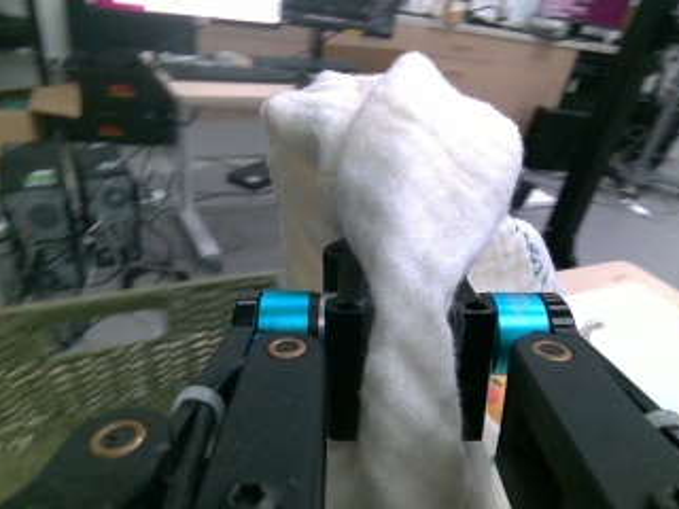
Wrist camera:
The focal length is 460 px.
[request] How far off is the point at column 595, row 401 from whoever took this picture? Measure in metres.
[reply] 0.060
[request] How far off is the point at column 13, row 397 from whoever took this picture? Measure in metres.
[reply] 0.339
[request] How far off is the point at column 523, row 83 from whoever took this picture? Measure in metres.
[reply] 3.107
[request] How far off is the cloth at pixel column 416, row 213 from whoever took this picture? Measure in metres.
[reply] 0.087
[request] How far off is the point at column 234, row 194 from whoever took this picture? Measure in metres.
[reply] 2.256
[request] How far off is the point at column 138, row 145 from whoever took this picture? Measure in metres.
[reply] 2.580
